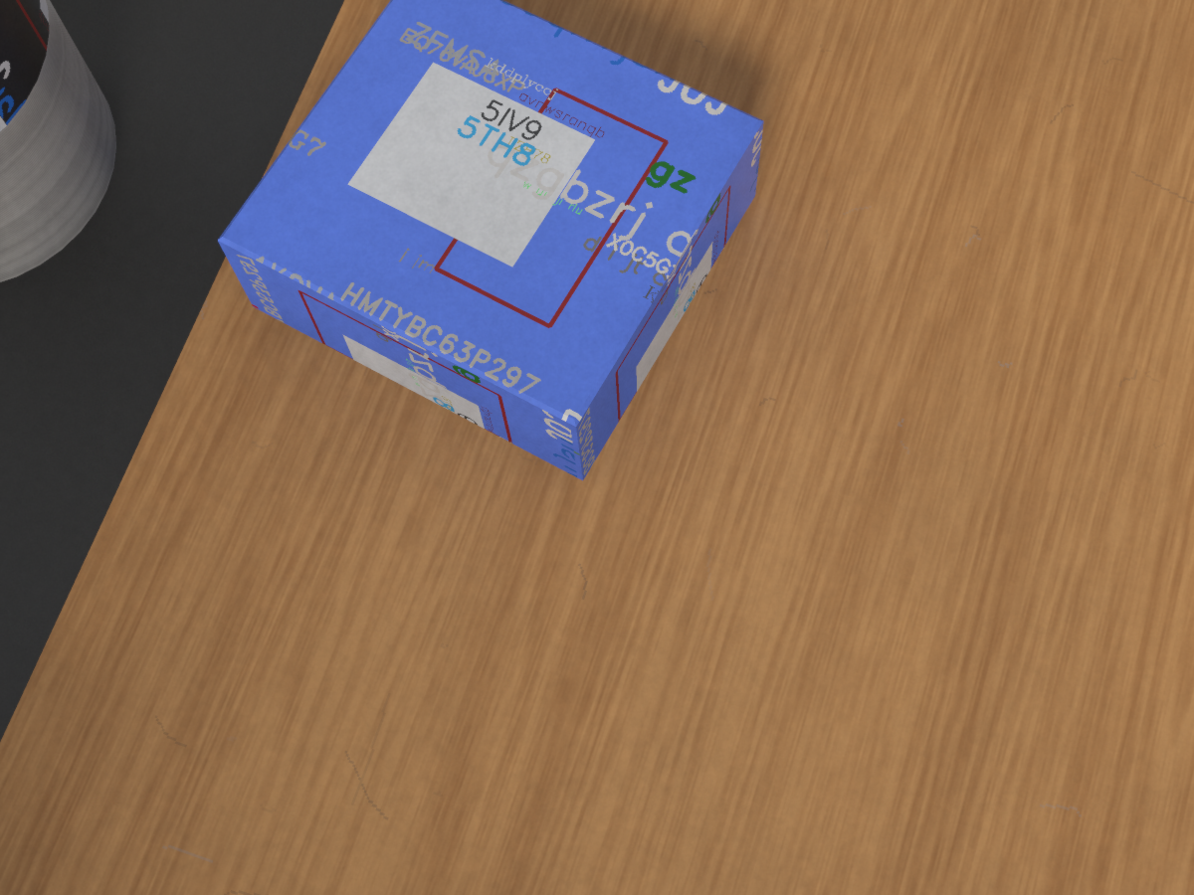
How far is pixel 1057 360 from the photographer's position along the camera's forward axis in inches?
12.22

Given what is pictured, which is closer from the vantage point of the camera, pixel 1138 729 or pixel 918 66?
pixel 1138 729

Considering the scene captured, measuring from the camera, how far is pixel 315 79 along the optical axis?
33.9 centimetres

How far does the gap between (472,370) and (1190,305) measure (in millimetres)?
140

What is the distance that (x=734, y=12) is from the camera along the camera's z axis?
0.34m

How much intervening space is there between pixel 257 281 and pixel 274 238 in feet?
0.04

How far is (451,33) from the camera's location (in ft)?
1.01

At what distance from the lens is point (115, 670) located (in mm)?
295

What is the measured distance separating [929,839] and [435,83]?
6.40 inches

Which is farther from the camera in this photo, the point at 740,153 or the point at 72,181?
the point at 72,181

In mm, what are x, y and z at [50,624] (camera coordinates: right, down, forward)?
(-101, 33, 300)

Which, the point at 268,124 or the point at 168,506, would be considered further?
the point at 268,124

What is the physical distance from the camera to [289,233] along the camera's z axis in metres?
0.29

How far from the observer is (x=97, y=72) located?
1.125 ft

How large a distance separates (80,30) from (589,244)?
133 millimetres

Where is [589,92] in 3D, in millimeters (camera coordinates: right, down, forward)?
(-1, -66, 301)

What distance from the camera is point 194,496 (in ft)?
1.01
